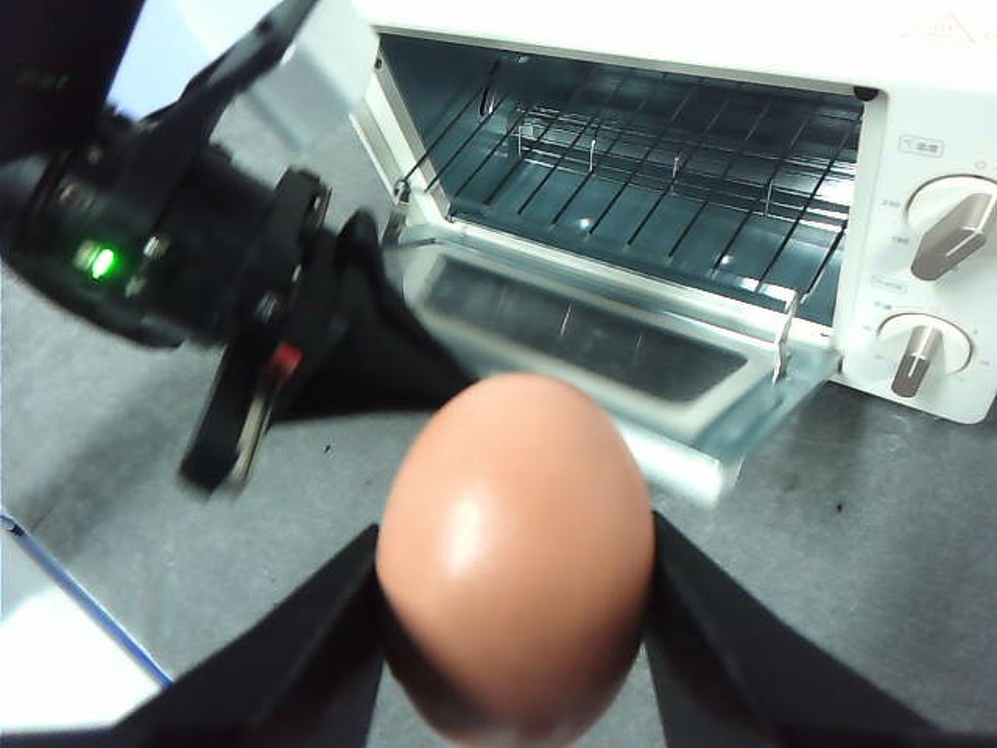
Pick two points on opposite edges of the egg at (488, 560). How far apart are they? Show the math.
Physical size ≈ 3.9 cm
Opposite edges: (376, 560), (651, 560)
Size in pixels = 651 - 376 = 275 px
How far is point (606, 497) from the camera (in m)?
0.095
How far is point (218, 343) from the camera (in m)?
0.222
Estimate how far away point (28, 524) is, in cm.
48.8
